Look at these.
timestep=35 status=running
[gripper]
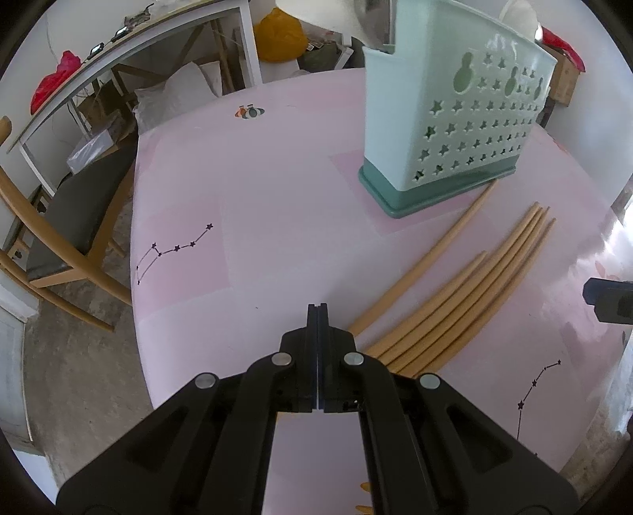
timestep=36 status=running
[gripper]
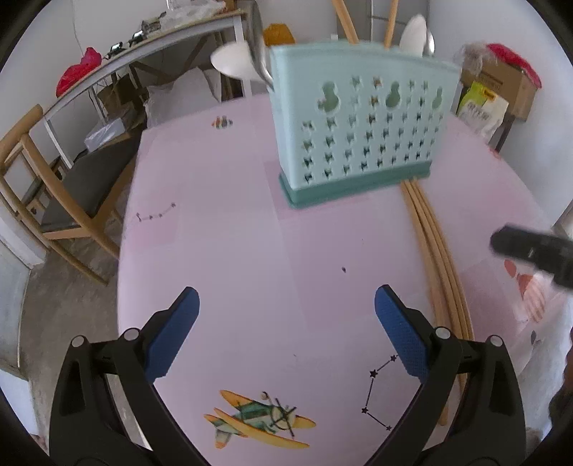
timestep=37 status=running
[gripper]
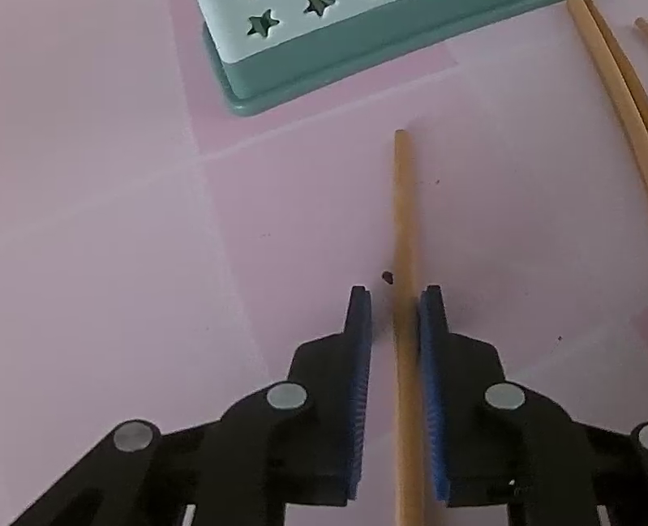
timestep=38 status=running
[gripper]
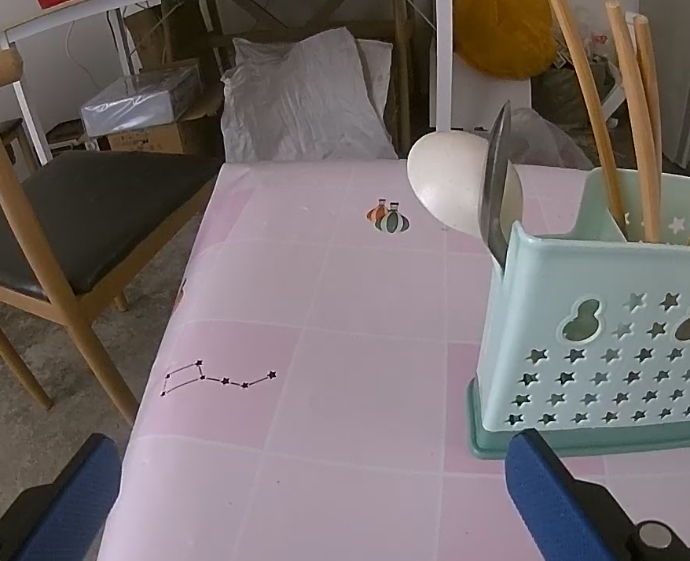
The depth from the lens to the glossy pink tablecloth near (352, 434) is 27 cm.
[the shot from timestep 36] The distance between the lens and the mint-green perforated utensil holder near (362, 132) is 16 cm.
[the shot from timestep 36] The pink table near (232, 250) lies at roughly 19 cm from the camera.
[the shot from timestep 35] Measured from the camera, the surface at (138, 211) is 20 cm away.
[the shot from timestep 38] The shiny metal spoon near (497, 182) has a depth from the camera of 17 cm.
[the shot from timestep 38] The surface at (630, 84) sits 11 cm from the camera.
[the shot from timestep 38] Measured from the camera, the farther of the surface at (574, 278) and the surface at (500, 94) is the surface at (500, 94).
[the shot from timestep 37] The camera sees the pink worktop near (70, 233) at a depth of 16 cm.
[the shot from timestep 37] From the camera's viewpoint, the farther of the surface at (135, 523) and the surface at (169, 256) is the surface at (169, 256).
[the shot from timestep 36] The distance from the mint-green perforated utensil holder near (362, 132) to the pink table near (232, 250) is 15 cm.
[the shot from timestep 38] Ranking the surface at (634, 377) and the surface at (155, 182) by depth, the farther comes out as the surface at (155, 182).
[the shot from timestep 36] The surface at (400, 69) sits 12 cm from the camera.
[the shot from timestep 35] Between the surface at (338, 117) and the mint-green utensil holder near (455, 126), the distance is 17 cm.
